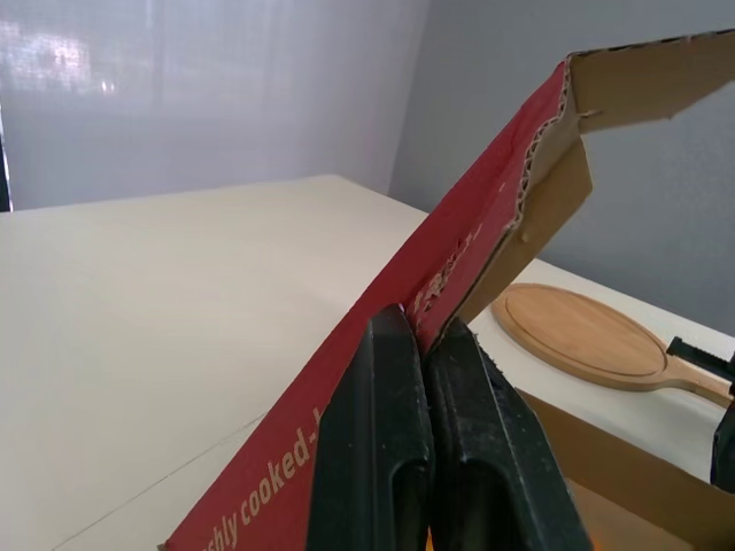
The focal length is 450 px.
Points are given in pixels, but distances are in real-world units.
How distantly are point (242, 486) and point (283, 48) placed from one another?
2.488 ft

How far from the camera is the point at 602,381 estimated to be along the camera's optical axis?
421 mm

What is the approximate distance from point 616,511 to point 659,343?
30.3cm

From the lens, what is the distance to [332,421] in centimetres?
6.3

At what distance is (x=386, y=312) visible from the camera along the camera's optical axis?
0.088m

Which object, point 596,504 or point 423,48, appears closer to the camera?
point 596,504

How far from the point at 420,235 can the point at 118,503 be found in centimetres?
22.3

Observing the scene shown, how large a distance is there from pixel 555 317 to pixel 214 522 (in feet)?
1.512

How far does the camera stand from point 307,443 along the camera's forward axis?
113mm

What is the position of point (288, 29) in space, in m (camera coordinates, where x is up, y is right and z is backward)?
(0.409, -0.130, -0.733)

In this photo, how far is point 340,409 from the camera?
6.4 cm

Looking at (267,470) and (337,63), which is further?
(337,63)

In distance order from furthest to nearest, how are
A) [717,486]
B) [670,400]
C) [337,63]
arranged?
[337,63] → [670,400] → [717,486]

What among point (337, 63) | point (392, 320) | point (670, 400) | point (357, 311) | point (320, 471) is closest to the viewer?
point (320, 471)

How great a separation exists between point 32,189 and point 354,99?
0.545m

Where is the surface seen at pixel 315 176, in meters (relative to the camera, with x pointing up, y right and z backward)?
(0.198, -0.102, -0.873)

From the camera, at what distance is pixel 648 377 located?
1.435ft

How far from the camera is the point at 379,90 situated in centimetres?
89.8

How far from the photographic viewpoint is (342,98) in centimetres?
84.4

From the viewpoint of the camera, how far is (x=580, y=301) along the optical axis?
57.6 cm

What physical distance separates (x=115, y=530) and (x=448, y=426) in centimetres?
22.6

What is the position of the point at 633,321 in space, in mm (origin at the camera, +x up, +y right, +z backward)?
(-52, 327, -555)

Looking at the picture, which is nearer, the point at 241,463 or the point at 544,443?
the point at 544,443
